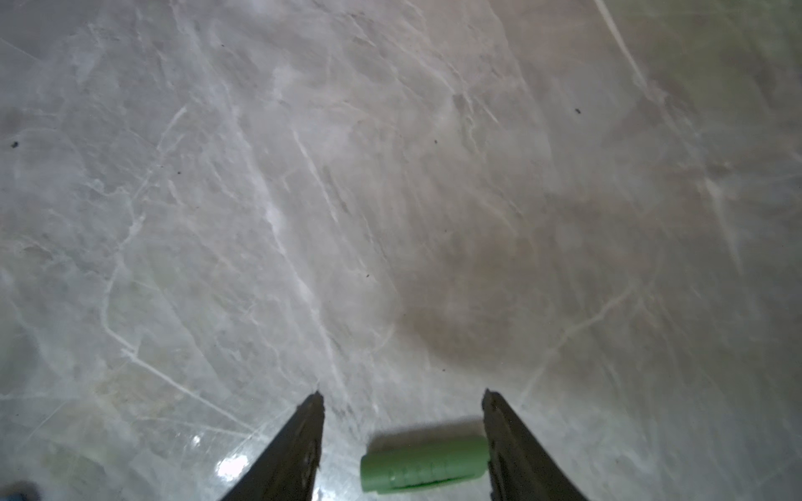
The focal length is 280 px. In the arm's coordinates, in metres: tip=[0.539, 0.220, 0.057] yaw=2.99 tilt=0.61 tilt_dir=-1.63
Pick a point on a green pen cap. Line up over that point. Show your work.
Green pen cap: pixel (432, 465)
Going straight down, the gripper lands at: (403, 373)
Gap right in the image ~ 0.013 m
Gap up in the image ~ -0.033 m
Image right, in the arm's axes = (cos(yaw), sin(yaw)) = (cos(2.99), sin(2.99)) = (-0.989, 0.151)
Image up, in the arm's axes = (-sin(yaw), cos(yaw)) = (-0.151, -0.989)
Move = gap right * image right + gap up * image up = 0.013 * (-0.989, 0.151) + (-0.033) * (-0.151, -0.989) = (-0.008, 0.035) m
New position = tip + move = (0.539, 0.220) + (-0.008, 0.035) = (0.531, 0.255) m
Distance to move = sqrt((-0.008)**2 + 0.035**2) = 0.036 m
Lined up already (within 0.02 m)? 0.036 >= 0.02, so no
